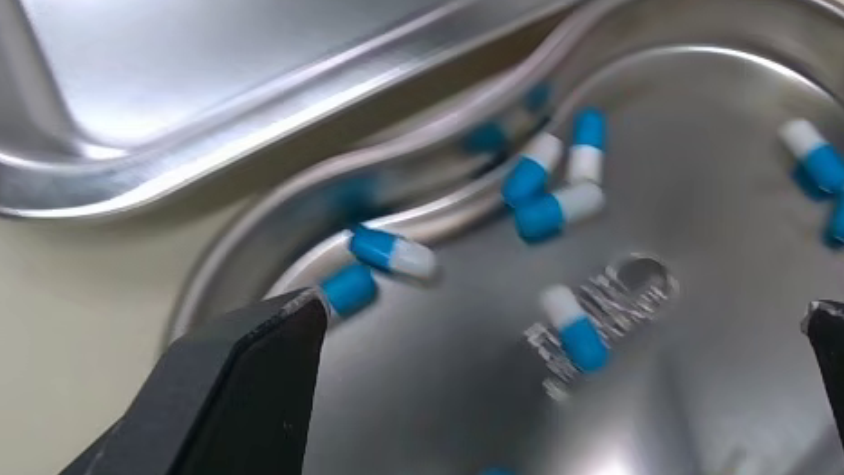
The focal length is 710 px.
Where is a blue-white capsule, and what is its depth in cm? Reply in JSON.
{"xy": [528, 176], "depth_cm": 16.5}
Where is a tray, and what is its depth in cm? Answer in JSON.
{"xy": [440, 391], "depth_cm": 15.4}
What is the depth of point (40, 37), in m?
0.182
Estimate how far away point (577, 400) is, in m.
0.154
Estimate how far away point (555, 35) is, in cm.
15.7
